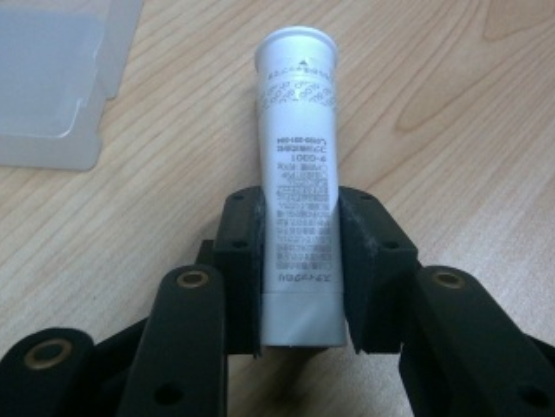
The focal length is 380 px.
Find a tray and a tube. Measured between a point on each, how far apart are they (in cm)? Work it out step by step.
Tray: pixel (0, 82), depth ≈ 10.5 cm
Tube: pixel (299, 174), depth ≈ 9.3 cm
Difference in the image plane ≈ 8.7 cm
Depth difference = 10.5 − 9.3 = 1.2 cm
Total distance = √(difference in the image plane² + depth difference²) = √(8.7² + 1.2²) = 8.8 cm
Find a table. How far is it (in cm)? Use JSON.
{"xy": [503, 131], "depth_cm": 13.0}
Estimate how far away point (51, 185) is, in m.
0.120
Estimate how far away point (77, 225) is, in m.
0.115
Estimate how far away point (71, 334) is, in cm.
6.2
